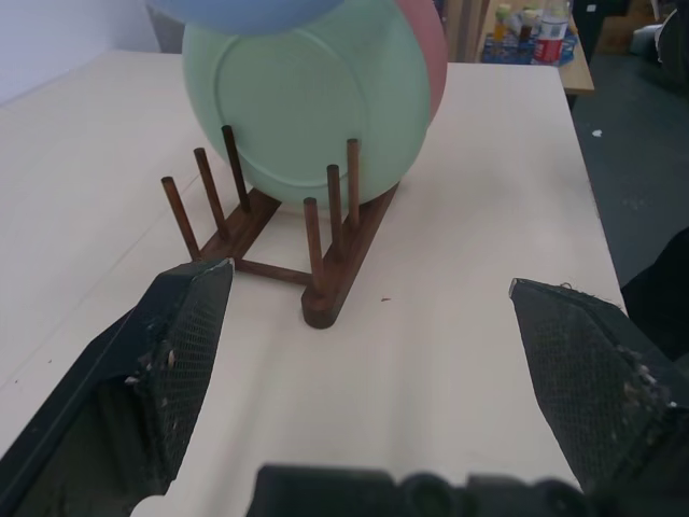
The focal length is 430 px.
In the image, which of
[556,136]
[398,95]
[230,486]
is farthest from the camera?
[556,136]

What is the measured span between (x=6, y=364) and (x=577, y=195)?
1.428 feet

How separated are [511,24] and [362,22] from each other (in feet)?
3.367

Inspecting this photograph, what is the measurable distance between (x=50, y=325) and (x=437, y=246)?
276mm

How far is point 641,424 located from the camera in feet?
0.204

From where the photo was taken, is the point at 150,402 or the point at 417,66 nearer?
the point at 150,402

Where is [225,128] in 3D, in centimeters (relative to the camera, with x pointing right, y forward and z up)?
(-8.2, 29.1, 9.1)

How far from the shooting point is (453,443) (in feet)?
0.686

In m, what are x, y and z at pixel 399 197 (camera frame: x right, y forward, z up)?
(0.048, 0.369, 0.054)

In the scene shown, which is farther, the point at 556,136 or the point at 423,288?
the point at 556,136

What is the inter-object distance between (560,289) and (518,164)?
34.2cm

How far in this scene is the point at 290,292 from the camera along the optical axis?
0.978 ft

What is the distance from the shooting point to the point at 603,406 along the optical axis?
0.230 feet

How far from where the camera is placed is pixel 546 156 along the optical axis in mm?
403

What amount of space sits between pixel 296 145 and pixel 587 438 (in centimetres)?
25.4

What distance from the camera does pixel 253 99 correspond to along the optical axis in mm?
277

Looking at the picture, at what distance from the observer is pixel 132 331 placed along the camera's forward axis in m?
0.067

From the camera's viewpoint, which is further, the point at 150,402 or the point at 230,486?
the point at 230,486

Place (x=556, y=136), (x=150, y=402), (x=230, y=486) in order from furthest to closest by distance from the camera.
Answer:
(x=556, y=136) > (x=230, y=486) > (x=150, y=402)

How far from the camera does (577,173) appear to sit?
38.0 cm

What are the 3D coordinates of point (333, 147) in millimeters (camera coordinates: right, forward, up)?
(-8, 283, 75)

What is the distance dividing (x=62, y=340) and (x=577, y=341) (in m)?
0.300

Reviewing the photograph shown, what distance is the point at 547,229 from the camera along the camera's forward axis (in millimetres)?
326
